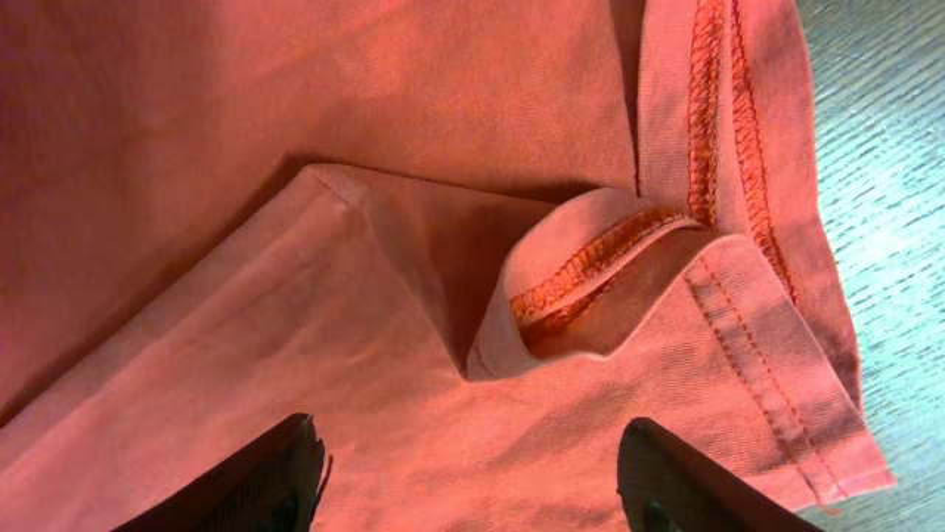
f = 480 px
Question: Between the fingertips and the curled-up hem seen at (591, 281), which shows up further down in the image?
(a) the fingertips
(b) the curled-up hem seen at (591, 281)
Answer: (a)

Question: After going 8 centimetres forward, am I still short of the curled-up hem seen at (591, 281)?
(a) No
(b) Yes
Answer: (a)

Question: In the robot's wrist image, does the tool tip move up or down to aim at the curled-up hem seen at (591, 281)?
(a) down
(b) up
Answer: (b)

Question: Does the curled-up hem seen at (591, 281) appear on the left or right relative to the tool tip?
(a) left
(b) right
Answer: (b)

